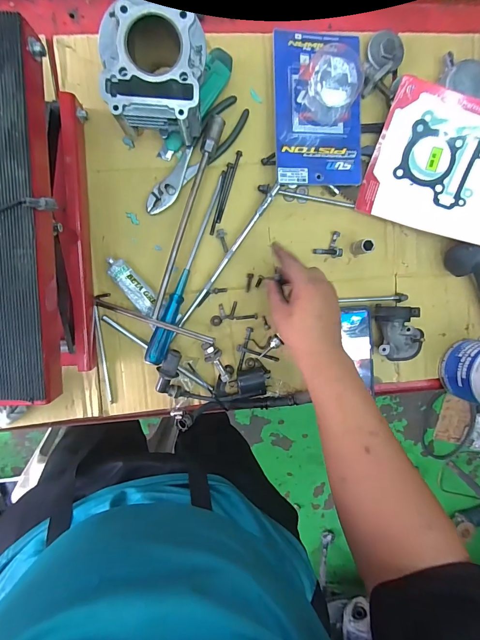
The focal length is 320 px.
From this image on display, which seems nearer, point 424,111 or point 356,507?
point 356,507

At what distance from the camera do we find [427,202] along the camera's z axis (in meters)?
0.486

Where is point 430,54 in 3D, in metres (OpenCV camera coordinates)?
(0.285, -0.396, 0.480)

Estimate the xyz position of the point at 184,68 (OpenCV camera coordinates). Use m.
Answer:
(-0.063, -0.285, 0.364)

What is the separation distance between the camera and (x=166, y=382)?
46.8 cm

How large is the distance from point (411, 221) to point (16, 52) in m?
0.512

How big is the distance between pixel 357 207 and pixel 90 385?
0.488 metres

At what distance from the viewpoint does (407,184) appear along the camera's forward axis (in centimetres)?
48.5

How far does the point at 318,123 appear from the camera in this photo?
0.445 m

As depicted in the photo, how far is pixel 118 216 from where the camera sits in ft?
1.525

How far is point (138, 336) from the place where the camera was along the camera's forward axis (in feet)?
1.611

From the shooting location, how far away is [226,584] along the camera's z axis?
22.2 centimetres

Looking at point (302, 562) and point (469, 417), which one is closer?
point (302, 562)

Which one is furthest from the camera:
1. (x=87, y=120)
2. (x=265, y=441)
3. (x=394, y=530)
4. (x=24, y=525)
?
(x=265, y=441)

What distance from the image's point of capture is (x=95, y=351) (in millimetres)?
476

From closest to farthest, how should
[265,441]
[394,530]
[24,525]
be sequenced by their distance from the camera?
[394,530] < [24,525] < [265,441]

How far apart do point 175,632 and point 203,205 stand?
0.447m

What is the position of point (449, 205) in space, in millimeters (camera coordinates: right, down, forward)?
(314, -171, 481)

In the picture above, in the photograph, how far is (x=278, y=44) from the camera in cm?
44.5

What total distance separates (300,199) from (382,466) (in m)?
0.370

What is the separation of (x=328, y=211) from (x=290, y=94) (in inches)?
6.58

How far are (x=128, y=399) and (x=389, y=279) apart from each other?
0.453 metres

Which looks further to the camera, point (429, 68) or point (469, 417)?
point (469, 417)
